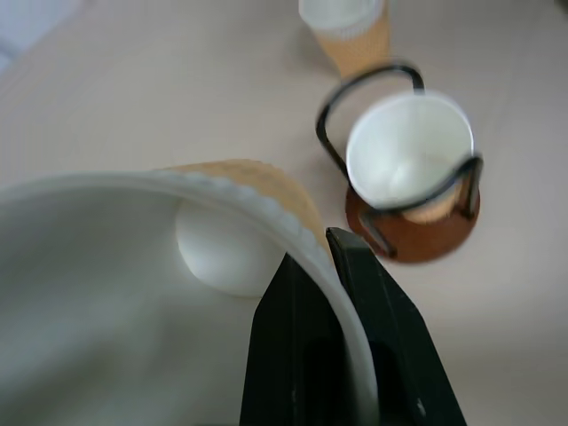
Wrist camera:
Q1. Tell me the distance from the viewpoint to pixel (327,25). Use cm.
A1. Around 27.0 cm.

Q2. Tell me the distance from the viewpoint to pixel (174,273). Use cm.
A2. Around 12.9 cm.

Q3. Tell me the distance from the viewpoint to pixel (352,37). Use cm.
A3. Around 27.6 cm.

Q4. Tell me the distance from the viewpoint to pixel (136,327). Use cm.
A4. Around 10.9 cm.

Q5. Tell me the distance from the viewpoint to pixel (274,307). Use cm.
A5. Around 6.6 cm.

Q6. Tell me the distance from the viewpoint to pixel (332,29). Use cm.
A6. Around 26.7 cm.

